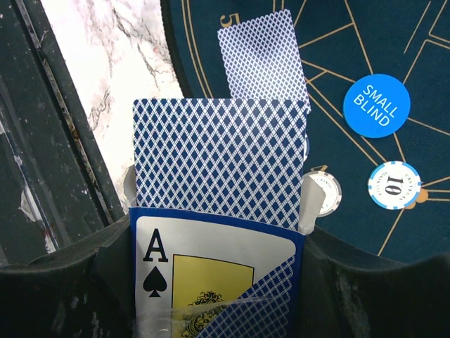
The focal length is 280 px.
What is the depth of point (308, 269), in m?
0.085
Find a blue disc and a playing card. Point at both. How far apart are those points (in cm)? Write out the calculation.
Blue disc: at (377, 102), depth ≈ 21.7 cm
Playing card: at (260, 46), depth ≈ 23.2 cm
Offset across the image ≈ 10.4 cm
Depth offset = 23.2 - 21.7 = 1.5 cm
Straight-line distance = sqrt(offset across the image^2 + depth offset^2) = sqrt(10.4^2 + 1.5^2) = 10.5 cm
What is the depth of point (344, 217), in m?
0.234
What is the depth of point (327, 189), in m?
0.233
